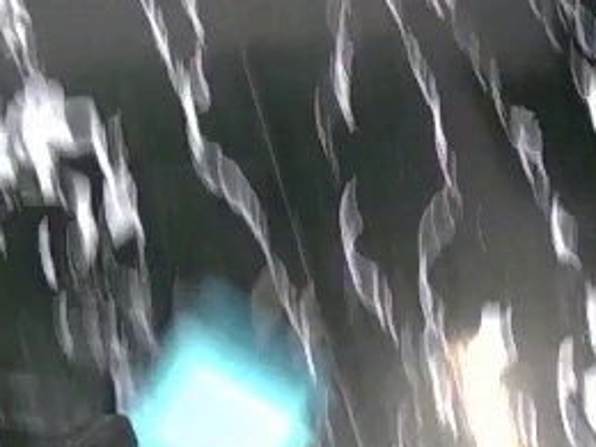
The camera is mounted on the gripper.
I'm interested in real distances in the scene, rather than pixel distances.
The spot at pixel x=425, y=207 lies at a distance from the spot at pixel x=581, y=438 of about 4 in.
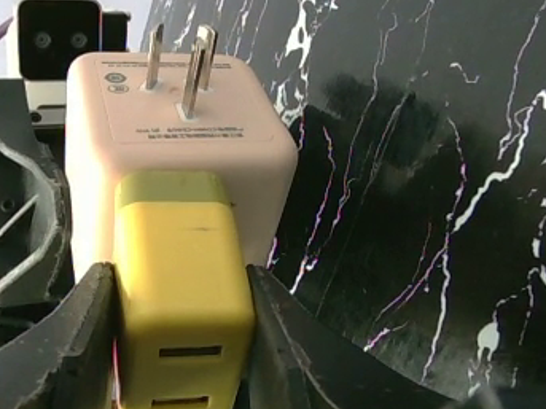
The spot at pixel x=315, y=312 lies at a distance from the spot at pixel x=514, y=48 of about 4 in.
